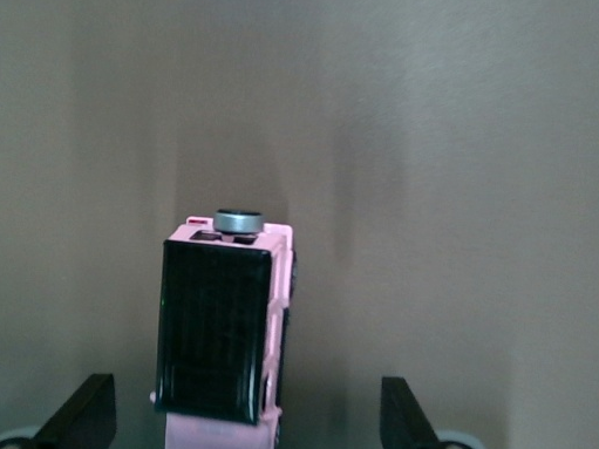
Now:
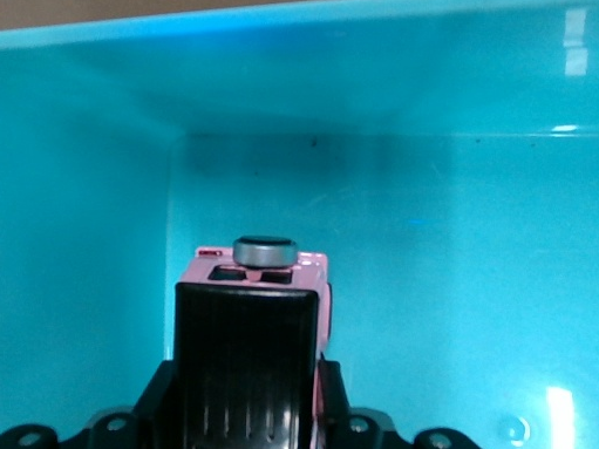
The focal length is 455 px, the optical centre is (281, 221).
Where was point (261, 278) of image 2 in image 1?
moved
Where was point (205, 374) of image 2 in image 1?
moved
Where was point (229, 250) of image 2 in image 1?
moved
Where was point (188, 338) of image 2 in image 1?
moved
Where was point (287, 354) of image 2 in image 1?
moved
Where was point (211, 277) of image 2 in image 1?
moved
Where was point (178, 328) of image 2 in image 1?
moved
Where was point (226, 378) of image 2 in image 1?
moved
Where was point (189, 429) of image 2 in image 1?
moved
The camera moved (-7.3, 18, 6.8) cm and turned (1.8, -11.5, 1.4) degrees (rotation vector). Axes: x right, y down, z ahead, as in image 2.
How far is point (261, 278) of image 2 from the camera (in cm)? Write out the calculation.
Match in image 1: it moved, so can't triangulate
Depth by eye ≈ 14.0 cm
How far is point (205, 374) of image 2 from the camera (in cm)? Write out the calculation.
Match in image 1: it moved, so can't triangulate
Depth by eye ≈ 13.4 cm
